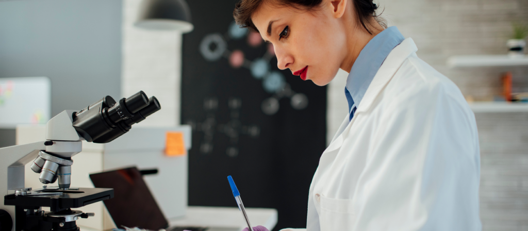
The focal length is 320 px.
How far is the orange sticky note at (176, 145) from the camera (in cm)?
142.5
